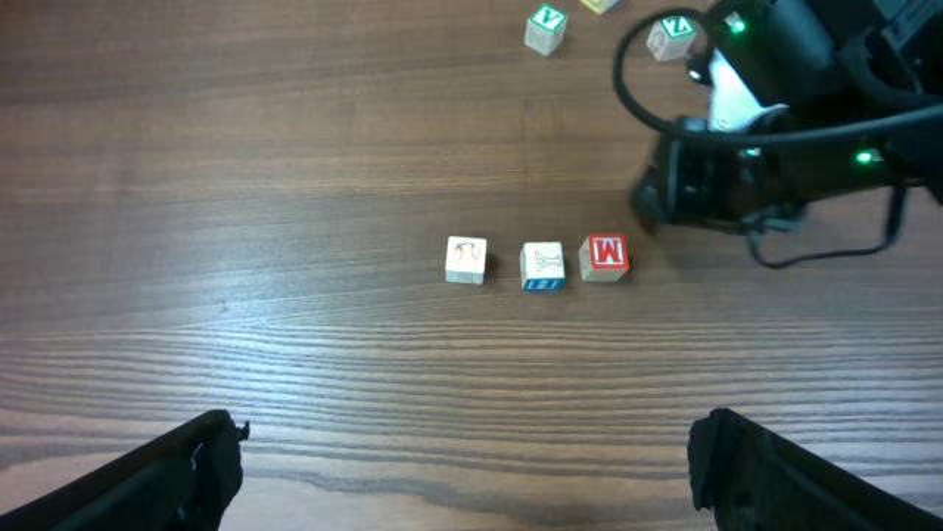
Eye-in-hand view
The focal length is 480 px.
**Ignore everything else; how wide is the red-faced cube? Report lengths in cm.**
About 3.8 centimeters, judging by the image.

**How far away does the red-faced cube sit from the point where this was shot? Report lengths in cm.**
Around 37.7 centimeters.

